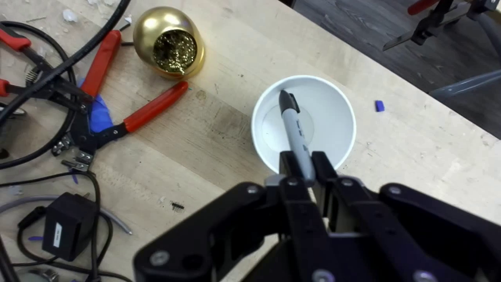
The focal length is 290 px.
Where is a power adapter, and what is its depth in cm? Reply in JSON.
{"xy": [72, 210], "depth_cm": 30.2}
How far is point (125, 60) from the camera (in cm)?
34.0
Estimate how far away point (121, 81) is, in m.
0.34
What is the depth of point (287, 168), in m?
0.15
